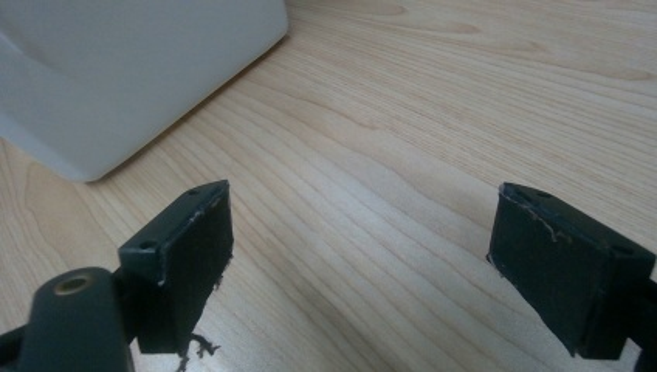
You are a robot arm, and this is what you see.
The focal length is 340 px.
**Question:** Give the depth of pixel (x=595, y=354) relative to the camera. Answer in a sentence.
**Answer:** Looking through the camera, pixel (x=595, y=354) is about 0.066 metres away.

**Question:** Estimate the camera's range to pixel (x=405, y=70). Answer in a sentence.
**Answer:** The distance from the camera to pixel (x=405, y=70) is 0.184 metres.

**Question:** From where the camera stands, is pixel (x=484, y=75) or pixel (x=19, y=96) closer? Answer in a sentence.
**Answer:** Comparing pixel (x=484, y=75) and pixel (x=19, y=96), the smaller distance from the camera belongs to pixel (x=19, y=96).

**Question:** Depth estimate for pixel (x=580, y=197), please. Answer in a sentence.
**Answer:** Seen from the camera, pixel (x=580, y=197) lies at a depth of 0.127 metres.

**Question:** Does pixel (x=368, y=330) lie farther from the camera than pixel (x=575, y=284)? Reply YES or NO.
**Answer:** YES

